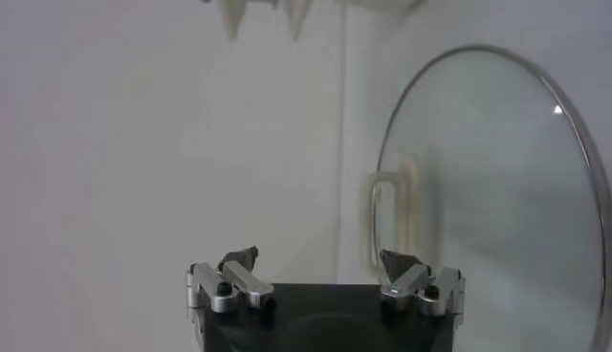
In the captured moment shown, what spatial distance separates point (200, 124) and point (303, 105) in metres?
0.20

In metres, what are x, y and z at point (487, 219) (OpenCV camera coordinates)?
(0.135, 0.031, 0.234)

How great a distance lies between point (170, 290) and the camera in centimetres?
59.8

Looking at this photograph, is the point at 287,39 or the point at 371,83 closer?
the point at 371,83

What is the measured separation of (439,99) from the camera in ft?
0.97

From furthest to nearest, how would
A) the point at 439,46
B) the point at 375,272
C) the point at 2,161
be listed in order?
the point at 2,161 → the point at 375,272 → the point at 439,46

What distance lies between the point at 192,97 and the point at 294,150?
0.21 metres

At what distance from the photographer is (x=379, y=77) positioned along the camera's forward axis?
0.44 m

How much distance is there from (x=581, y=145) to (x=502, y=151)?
0.177 feet

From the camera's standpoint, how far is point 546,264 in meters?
0.19

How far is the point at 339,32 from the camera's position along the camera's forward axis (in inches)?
24.15

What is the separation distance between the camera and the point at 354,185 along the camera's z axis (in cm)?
52.3

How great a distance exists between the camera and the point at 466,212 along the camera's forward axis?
25.6 centimetres

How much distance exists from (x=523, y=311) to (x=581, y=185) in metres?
0.09

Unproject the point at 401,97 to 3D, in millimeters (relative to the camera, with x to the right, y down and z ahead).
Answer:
(110, -95, 371)

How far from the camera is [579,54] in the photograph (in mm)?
170

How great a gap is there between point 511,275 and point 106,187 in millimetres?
631

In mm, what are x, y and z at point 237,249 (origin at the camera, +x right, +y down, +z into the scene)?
(-135, 139, 608)

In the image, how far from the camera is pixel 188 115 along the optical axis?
0.59 meters

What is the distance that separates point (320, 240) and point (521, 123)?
18.35 inches

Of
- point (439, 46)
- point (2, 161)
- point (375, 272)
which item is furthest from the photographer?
point (2, 161)

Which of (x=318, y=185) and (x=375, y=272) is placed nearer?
(x=375, y=272)

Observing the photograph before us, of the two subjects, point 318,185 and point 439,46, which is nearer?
point 439,46
